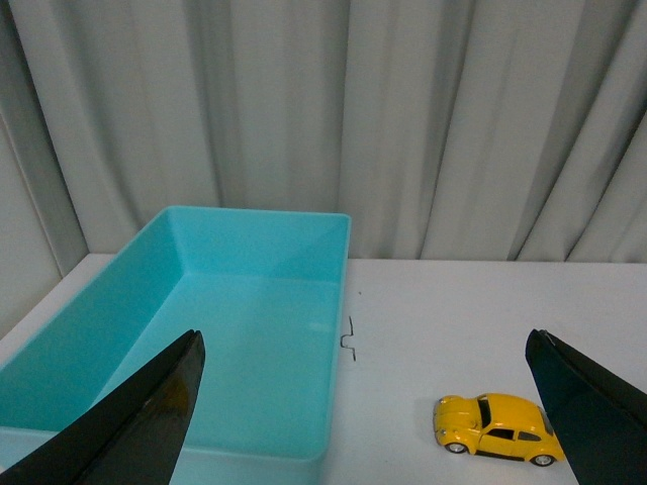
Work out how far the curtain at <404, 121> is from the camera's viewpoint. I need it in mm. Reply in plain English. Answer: Estimated at 479 millimetres.
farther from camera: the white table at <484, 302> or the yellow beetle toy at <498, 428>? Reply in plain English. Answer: The white table is further away.
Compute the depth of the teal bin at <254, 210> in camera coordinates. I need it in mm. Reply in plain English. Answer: Its depth is about 507 millimetres.
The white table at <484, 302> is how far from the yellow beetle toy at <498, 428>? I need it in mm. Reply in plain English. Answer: 226 millimetres or so.
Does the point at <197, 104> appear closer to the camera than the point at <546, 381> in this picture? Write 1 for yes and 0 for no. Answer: 0
